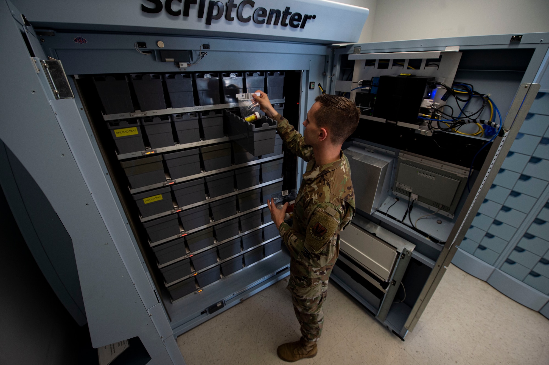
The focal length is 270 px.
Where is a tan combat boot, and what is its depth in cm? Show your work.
Position in the image: (297, 350)
Edge pixels: (276, 353), (315, 347)
Size in pixels = √((315 - 276)² + (353 - 347)²) = 39 px
Real size ≈ 28.8 cm
Depth = focal length · real size / size in pixels = 270 · 28.8 / 39 = 199.4 cm
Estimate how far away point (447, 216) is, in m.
1.822
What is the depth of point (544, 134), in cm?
204.2
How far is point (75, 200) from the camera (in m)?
1.132
